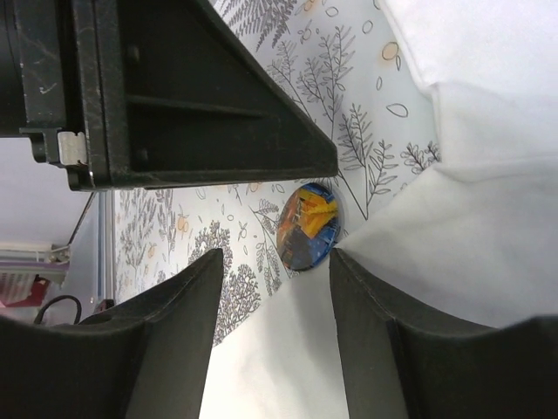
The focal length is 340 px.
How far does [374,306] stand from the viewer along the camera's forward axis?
8.4 cm

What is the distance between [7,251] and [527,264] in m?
0.73

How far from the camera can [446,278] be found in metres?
0.12

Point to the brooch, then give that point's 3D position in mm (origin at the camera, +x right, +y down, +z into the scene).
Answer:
[307,225], at (13, 6, 164)

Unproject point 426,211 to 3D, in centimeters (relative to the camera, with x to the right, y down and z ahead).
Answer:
(5.4, -0.1, 12.6)

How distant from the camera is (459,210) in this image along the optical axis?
117 mm

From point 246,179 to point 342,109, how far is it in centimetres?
7.4

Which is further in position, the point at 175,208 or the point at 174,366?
the point at 175,208

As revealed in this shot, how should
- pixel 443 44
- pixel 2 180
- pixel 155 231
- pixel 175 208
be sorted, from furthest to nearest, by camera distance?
pixel 2 180 > pixel 155 231 > pixel 175 208 > pixel 443 44

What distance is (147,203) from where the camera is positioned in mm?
351

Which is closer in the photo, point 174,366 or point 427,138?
point 174,366

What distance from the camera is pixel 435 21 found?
0.13 meters

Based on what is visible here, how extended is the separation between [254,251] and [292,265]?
39 millimetres

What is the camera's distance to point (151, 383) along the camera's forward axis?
2.62 inches

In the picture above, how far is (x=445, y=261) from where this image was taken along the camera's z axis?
118 mm

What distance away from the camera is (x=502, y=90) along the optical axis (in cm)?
11.2

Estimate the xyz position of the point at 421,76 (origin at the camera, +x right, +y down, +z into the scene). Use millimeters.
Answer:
(56, -54, 135)

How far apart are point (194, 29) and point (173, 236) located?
20.8 cm
